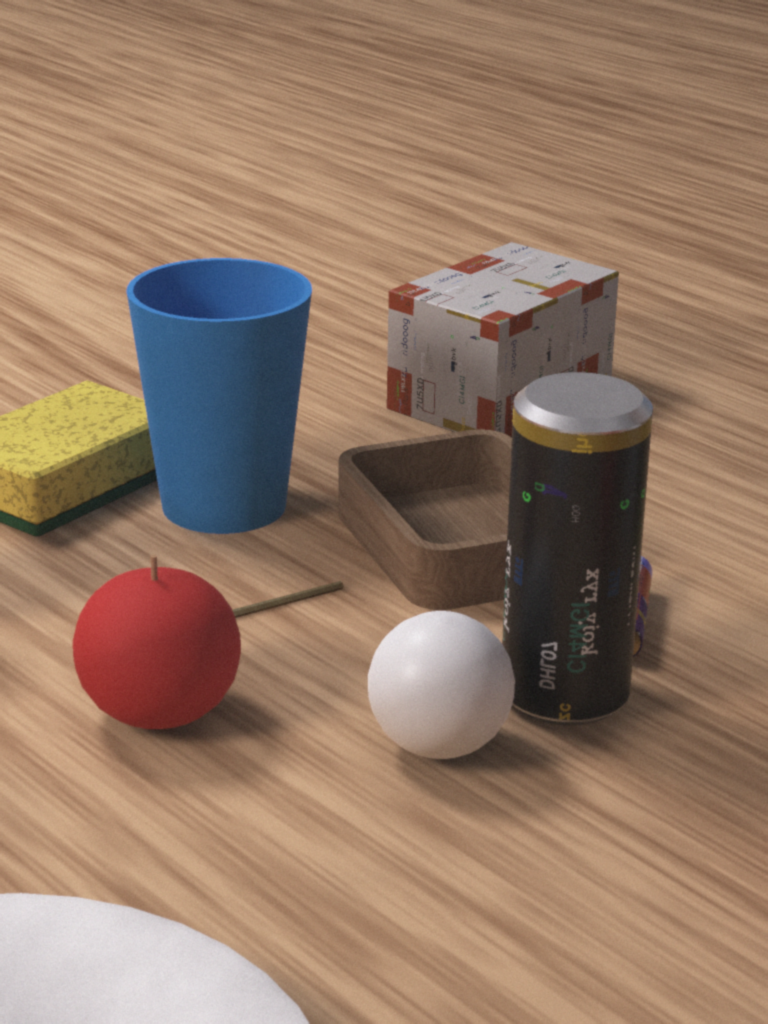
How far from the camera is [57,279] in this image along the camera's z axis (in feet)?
4.185

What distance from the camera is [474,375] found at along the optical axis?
3.442ft

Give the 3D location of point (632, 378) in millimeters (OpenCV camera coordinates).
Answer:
(140, -75, 1144)

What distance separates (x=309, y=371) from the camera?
1.145 m

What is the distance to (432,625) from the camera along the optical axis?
77.0cm

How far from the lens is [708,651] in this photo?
2.851 ft

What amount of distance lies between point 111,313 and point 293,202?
0.246 meters

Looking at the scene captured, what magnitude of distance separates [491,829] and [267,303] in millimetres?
328

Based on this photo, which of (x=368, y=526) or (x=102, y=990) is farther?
(x=368, y=526)

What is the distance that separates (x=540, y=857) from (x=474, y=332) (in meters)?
0.375

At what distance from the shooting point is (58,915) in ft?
2.200

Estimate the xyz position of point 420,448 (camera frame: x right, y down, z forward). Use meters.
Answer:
(0.018, -0.031, 0.988)

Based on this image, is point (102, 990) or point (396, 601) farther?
point (396, 601)

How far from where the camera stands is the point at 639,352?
1180 millimetres

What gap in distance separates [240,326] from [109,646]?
190mm

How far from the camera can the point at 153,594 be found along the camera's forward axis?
2.565 feet

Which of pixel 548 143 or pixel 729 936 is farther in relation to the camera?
pixel 548 143
